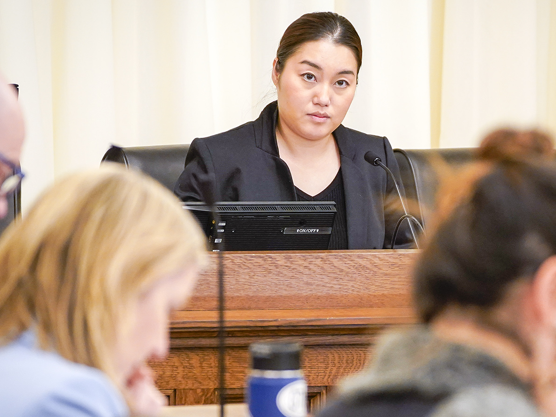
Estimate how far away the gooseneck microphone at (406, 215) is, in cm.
755.3
